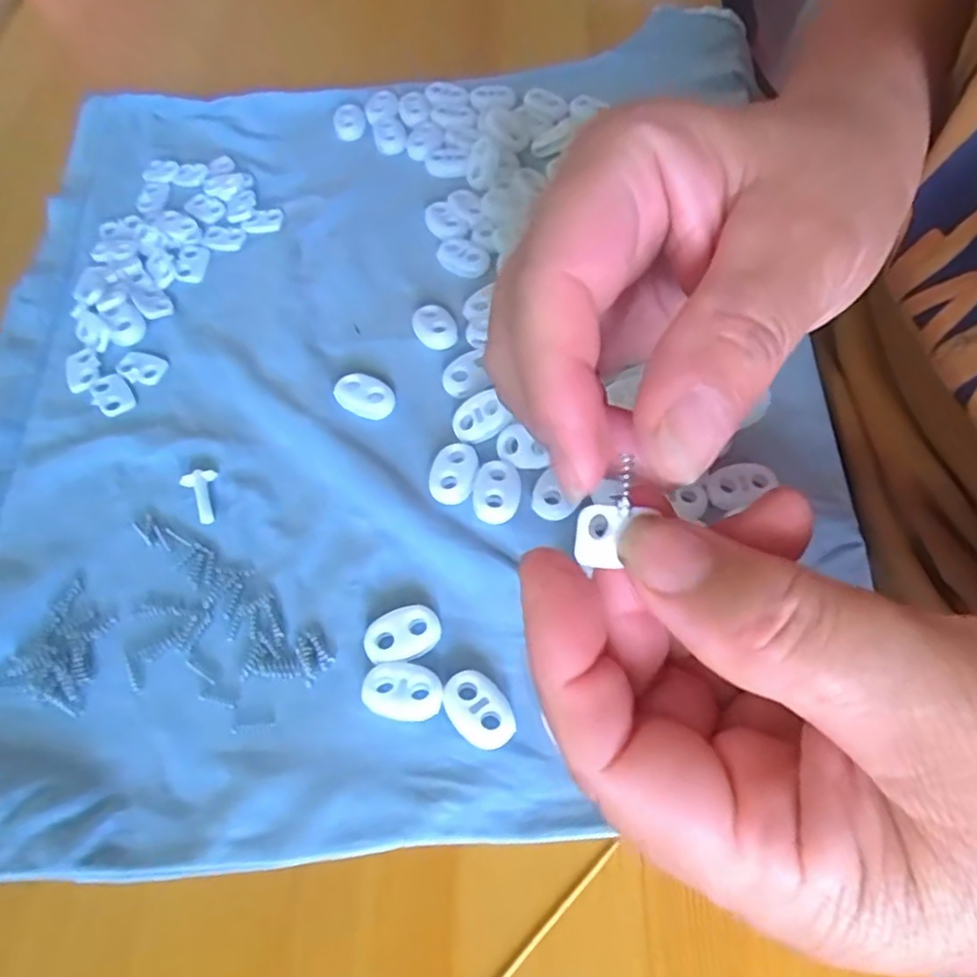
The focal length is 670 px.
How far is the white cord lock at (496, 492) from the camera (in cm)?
21.7
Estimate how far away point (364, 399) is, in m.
0.24
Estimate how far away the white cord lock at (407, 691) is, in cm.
18.7
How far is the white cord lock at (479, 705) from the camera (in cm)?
18.4
